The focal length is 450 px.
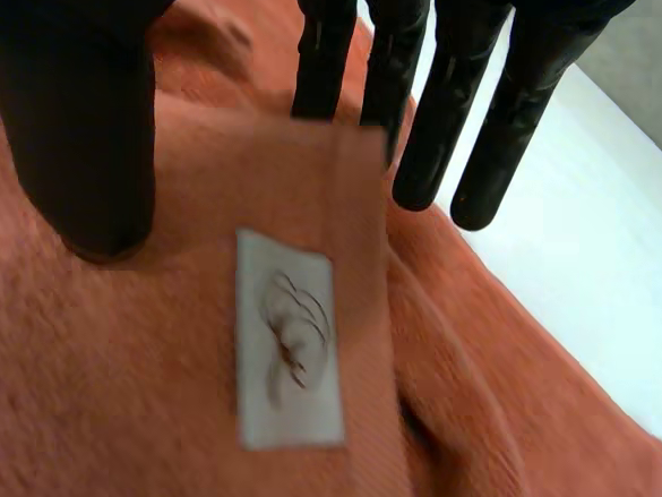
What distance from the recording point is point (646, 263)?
1.033 ft

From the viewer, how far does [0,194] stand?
0.404ft

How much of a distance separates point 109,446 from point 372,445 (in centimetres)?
6.9

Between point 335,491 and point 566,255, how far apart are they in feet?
0.702

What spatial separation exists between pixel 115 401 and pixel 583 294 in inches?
9.66

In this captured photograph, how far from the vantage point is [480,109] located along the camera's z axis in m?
0.341

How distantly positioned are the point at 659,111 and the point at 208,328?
614 mm

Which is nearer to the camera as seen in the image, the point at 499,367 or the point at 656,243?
the point at 499,367

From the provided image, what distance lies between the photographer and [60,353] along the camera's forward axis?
10.8 cm

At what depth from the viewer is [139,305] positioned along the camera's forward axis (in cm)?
12.5

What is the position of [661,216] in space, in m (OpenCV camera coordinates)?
(0.285, -0.027, 0.387)

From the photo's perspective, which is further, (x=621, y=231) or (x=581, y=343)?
(x=621, y=231)

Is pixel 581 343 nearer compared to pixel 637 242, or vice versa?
pixel 581 343

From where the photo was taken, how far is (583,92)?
20.29 inches

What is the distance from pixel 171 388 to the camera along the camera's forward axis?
114 millimetres

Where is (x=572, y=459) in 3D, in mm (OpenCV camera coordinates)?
(96, 84, 179)

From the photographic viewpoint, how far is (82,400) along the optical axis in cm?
10.2
